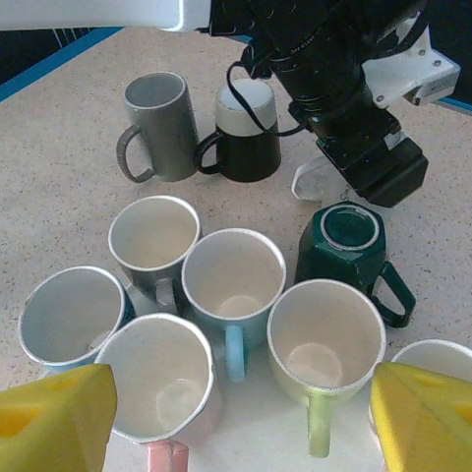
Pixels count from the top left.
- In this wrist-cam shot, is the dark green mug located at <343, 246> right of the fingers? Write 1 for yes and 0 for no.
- 1
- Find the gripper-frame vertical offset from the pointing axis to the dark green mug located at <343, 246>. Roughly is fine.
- 66 mm down.
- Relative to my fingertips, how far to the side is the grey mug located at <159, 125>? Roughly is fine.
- 91 mm left.
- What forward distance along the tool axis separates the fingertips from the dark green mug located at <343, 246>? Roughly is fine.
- 201 mm.
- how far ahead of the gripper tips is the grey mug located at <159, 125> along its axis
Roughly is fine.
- 385 mm.
